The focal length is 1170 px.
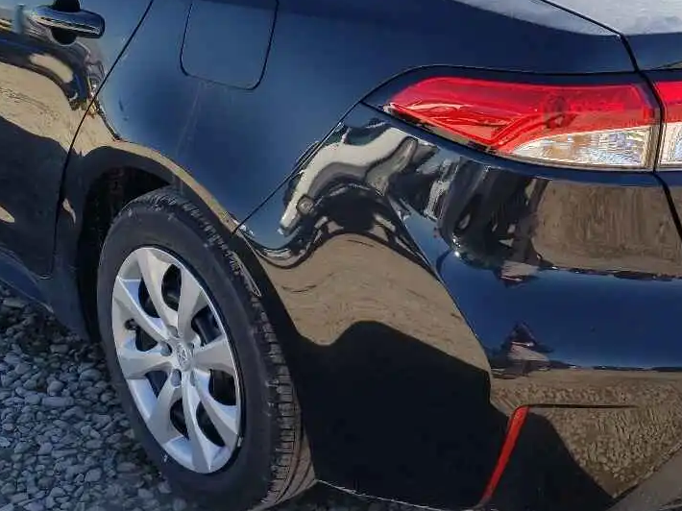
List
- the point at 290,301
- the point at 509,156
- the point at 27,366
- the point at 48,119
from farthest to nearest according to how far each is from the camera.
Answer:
1. the point at 27,366
2. the point at 48,119
3. the point at 290,301
4. the point at 509,156

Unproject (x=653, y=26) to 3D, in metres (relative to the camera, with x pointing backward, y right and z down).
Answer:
(-1.86, 0.50, -0.37)

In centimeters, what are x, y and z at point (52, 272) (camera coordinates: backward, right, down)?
(-301, -73, 4)

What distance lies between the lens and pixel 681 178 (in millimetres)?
1867

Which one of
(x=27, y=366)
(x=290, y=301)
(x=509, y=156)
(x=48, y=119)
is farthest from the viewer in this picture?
(x=27, y=366)

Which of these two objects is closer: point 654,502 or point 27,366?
point 654,502

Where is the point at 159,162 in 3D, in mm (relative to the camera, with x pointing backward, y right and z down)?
(-2444, -373, -192)

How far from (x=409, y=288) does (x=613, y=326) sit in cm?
35

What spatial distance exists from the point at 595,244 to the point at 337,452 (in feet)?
2.38

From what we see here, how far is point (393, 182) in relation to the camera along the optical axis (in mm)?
2001

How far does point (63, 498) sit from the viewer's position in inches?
111

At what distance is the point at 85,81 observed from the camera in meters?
2.64

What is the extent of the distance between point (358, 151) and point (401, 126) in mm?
100

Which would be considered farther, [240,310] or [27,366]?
[27,366]

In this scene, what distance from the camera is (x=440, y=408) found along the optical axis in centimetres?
209

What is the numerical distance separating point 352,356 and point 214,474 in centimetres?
60

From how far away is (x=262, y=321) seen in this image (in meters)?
2.34

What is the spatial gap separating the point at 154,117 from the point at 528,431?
102cm

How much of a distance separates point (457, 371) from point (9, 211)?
156 centimetres

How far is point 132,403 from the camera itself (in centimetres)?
285

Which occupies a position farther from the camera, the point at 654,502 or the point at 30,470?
the point at 30,470

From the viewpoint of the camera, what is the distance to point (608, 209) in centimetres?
187

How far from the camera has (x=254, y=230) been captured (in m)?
2.26
